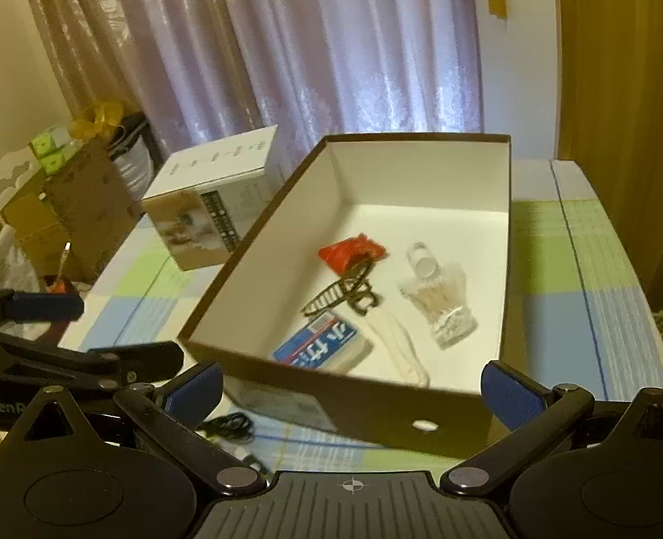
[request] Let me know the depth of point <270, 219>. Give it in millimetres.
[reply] 418
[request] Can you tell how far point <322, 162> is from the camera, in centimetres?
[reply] 51
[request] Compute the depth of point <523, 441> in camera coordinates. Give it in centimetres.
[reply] 7
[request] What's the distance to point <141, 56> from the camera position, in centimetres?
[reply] 133
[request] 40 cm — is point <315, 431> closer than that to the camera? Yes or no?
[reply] yes
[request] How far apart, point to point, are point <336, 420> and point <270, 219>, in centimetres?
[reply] 22
